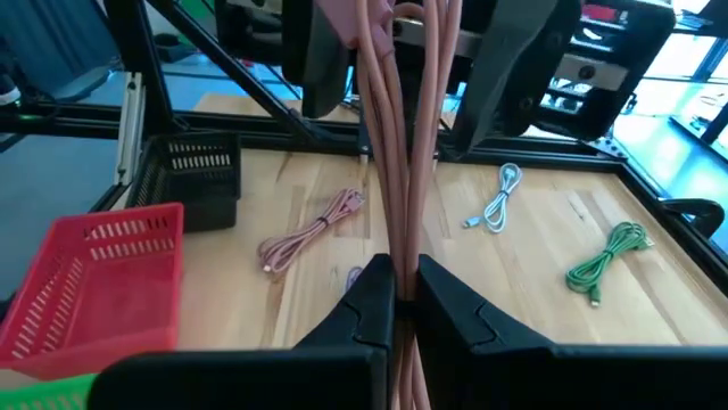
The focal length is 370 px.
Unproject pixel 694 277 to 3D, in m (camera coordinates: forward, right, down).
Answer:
(0.437, 0.388, 0.085)

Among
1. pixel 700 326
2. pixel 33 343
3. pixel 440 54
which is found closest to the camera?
pixel 440 54

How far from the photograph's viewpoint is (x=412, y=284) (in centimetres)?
9.1

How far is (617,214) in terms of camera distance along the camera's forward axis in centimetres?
52.0

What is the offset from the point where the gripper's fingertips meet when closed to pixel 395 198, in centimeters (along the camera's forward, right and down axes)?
(-1.5, -0.4, -2.0)

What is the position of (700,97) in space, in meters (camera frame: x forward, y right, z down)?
(3.178, 2.870, -0.946)

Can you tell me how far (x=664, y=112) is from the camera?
9.756 feet

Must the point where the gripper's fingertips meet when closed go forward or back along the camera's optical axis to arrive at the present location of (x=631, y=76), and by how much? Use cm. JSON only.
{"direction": "forward", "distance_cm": 3.6}

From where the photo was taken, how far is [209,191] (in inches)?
18.65

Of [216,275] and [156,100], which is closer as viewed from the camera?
[216,275]

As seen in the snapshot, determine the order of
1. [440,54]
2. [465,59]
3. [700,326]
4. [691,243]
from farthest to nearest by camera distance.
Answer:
[691,243] > [700,326] > [465,59] > [440,54]

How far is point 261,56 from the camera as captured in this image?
18.0 cm

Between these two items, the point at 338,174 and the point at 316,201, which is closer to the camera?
the point at 316,201

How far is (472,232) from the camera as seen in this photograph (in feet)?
1.53

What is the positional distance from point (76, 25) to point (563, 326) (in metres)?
3.30

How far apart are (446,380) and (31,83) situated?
9.931ft

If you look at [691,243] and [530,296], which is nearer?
[530,296]

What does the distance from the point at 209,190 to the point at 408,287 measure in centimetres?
44.3

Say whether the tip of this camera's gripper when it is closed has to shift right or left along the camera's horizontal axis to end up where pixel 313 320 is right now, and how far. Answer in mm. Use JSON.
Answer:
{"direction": "left", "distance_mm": 65}

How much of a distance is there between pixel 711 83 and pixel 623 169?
157.04 inches

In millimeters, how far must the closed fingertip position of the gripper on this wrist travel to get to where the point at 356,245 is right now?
328

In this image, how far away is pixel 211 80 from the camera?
2.83 m

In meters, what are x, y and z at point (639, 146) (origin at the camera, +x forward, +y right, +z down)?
(2.512, 1.854, -0.411)

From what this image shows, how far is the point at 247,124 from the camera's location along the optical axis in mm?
602

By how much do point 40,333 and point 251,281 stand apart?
169 mm

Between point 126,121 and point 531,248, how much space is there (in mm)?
554

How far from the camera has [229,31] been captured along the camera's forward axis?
172mm
